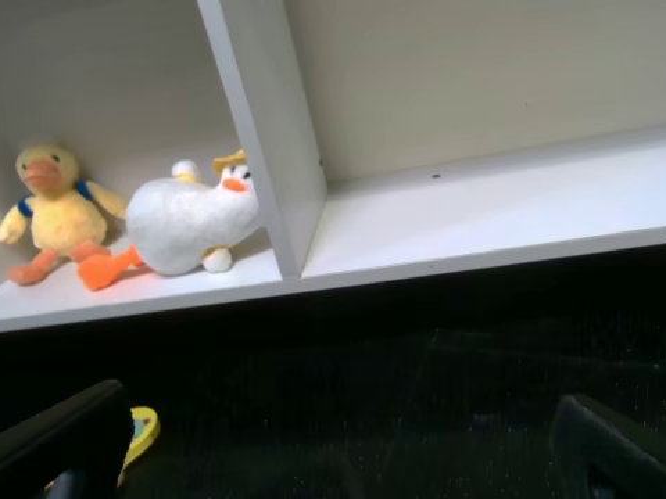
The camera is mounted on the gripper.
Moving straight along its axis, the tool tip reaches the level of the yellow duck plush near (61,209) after 31.6cm.
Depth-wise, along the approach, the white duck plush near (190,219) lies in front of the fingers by 23.1cm.
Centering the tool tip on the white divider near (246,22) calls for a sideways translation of 6.8cm left.
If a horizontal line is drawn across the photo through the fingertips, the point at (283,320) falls above it.
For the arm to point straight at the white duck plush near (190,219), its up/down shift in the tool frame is 6.3cm down.
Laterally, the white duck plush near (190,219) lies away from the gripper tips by 12.0cm left.
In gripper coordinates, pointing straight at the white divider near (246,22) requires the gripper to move up.
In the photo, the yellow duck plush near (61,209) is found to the left of the gripper.
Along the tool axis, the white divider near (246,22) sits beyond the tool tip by 24.3cm.
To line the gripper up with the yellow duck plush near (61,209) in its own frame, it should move 27.5cm left and 9.2cm down.
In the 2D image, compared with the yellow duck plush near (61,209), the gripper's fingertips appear lower.
